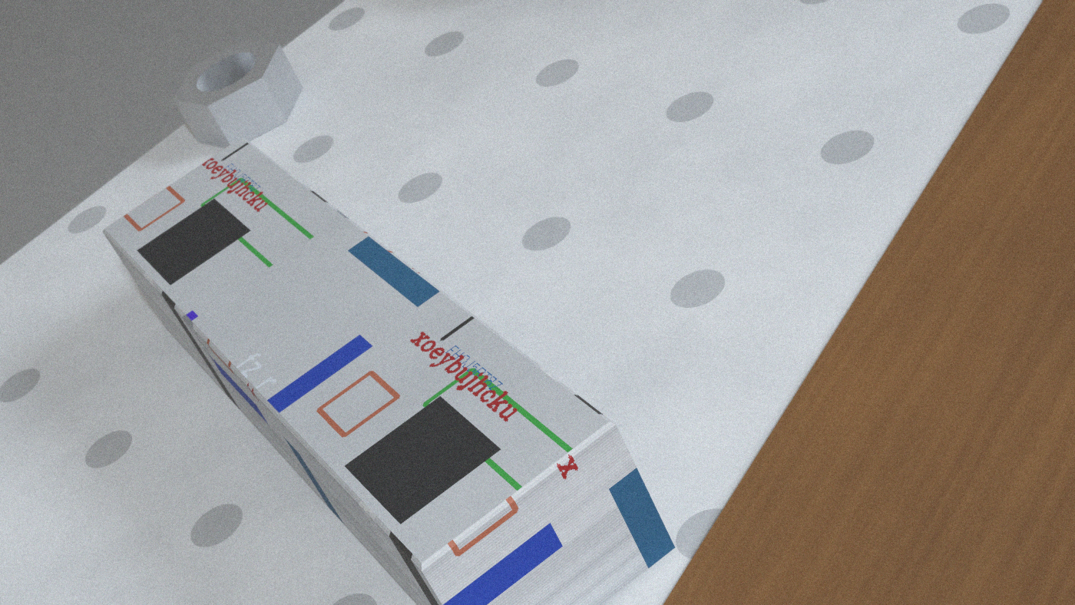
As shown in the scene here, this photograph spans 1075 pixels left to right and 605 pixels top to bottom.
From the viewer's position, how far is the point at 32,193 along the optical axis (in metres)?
2.590

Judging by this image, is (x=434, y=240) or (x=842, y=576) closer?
(x=842, y=576)

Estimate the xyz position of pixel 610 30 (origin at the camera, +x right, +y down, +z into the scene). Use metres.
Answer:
(0.021, -0.079, 0.515)

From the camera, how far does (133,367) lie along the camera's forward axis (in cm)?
47.2

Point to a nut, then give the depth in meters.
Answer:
(239, 93), 0.538 meters

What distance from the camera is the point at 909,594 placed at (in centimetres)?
31.4

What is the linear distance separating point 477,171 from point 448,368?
13.5cm

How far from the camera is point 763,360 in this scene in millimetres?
379

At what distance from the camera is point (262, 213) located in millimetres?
434

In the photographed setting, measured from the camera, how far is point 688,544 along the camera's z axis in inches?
13.62

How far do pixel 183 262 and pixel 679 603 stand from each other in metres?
0.163

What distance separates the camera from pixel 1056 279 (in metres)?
0.361

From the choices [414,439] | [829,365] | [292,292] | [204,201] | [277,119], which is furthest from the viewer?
[277,119]

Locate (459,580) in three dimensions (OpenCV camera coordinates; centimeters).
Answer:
(-1.4, 5.0, 32.1)

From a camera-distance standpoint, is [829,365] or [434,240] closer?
[829,365]

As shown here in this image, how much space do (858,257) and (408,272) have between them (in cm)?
10.0

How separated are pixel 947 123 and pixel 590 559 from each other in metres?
0.151

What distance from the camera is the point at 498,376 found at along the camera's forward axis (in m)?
0.349
